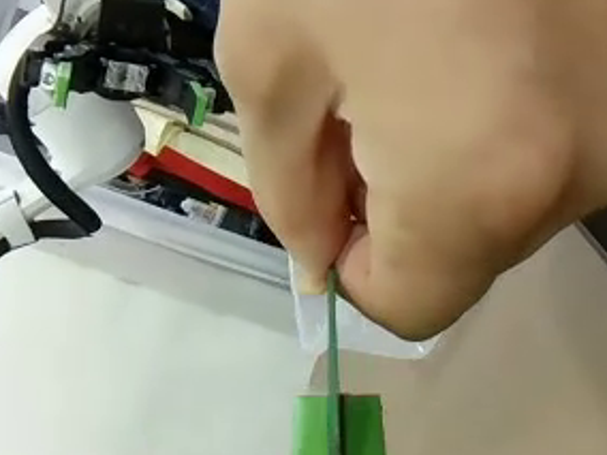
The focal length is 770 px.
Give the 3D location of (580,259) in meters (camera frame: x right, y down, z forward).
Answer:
(0.179, 0.021, 0.477)

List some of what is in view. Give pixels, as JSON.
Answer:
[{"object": "held pcb", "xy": [332, 325]}]

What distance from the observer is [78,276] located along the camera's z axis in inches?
70.48

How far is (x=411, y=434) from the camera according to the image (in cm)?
61.6

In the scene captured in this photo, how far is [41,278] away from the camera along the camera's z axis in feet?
5.843

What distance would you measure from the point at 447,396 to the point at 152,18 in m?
0.370

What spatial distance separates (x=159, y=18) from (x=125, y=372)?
144.1 cm

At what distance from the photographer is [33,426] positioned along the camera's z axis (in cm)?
190.3

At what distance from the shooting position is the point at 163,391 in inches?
74.89

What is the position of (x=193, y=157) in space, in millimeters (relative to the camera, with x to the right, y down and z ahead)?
(-269, -172, 1863)

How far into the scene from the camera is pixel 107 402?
189.6 cm

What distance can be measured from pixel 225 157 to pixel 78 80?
1.350 metres

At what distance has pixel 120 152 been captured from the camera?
2.379 ft

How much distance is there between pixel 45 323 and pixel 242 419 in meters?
0.557

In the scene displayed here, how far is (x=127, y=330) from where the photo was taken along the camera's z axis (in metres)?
1.840
